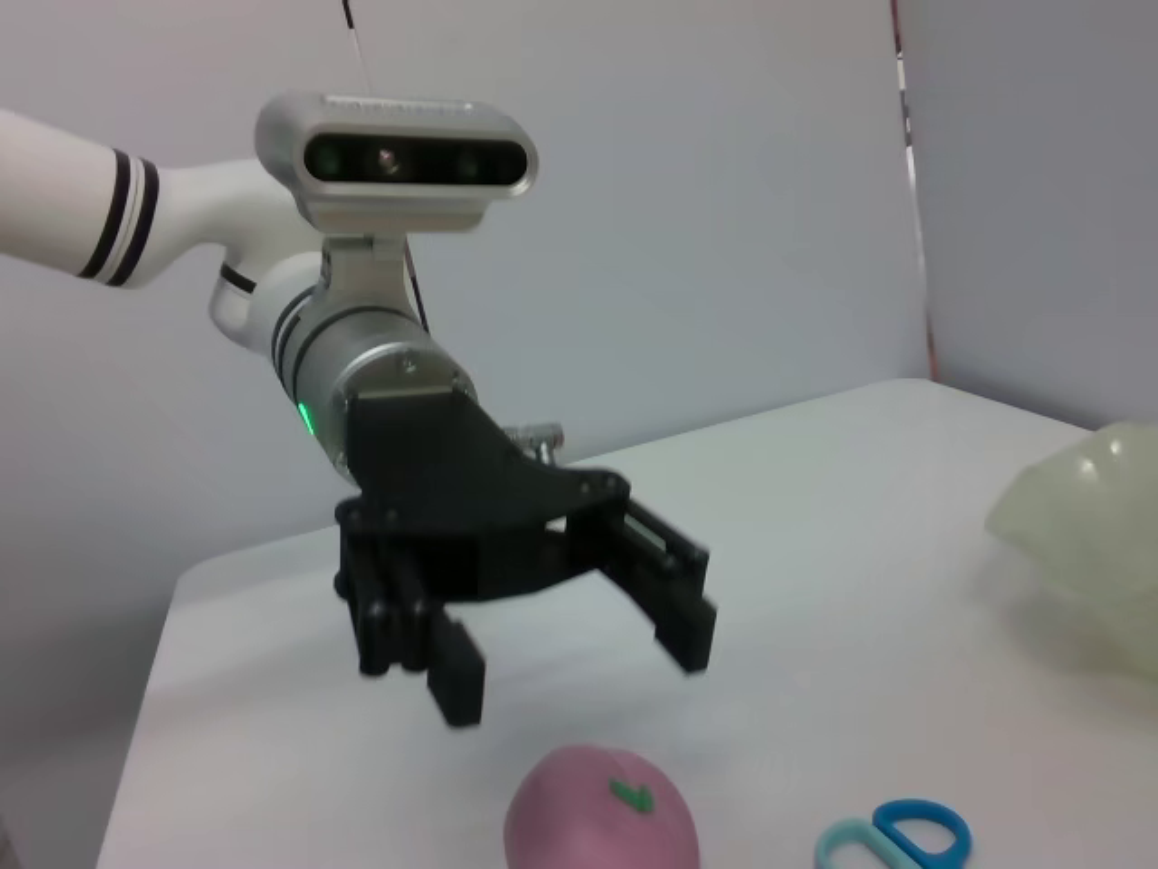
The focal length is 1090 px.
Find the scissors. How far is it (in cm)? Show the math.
Pixel: (878, 837)
Endpoints: (824, 833), (970, 833)
Span in pixels = 970 - 824 = 146 px
True span ≈ 4.7 cm
Depth = focal length × true span / span in pixels = 1090 × 4.7 / 146 = 35.1 cm
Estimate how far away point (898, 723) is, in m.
0.44
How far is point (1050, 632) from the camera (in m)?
0.48
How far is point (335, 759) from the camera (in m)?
0.49
